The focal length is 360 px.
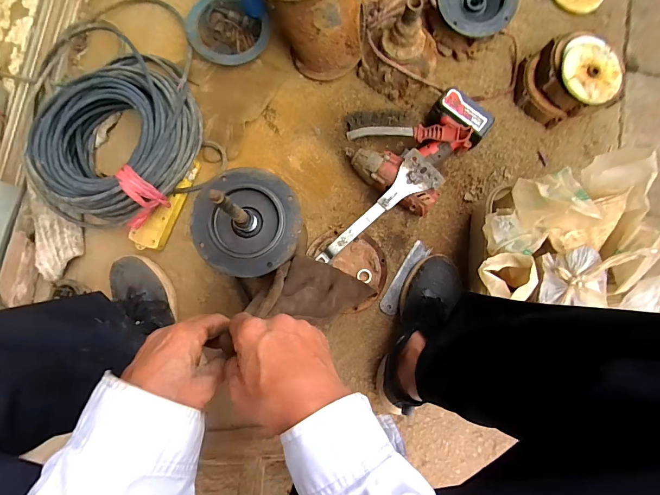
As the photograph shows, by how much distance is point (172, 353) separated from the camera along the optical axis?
12.06 inches

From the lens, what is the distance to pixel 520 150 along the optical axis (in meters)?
0.726

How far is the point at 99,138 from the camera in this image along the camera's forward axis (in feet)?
2.278

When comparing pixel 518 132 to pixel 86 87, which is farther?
pixel 518 132

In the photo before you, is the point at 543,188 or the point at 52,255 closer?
the point at 543,188

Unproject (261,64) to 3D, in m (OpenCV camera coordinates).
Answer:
(-0.134, -0.360, 0.707)

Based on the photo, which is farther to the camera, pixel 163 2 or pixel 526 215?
pixel 163 2

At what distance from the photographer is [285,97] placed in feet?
2.330

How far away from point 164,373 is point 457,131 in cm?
58.7

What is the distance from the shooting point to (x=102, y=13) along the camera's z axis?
0.751m

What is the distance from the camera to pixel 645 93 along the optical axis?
2.552ft

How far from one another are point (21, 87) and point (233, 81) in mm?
469

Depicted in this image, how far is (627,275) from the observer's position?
55.9 centimetres

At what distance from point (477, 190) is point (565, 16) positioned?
0.446 meters

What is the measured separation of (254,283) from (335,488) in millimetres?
467

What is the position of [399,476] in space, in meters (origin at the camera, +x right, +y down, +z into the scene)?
(0.048, 0.158, 0.247)

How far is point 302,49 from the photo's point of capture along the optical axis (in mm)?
638

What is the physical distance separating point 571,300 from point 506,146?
1.137 ft

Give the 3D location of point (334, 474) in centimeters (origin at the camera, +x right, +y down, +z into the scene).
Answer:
(0.3, 14.9, 23.7)

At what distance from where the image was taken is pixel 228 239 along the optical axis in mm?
490

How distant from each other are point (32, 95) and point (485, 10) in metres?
0.916

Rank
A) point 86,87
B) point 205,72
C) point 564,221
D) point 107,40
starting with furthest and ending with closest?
point 107,40 > point 205,72 > point 86,87 > point 564,221

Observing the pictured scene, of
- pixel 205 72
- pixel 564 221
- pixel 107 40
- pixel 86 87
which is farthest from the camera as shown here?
pixel 107 40
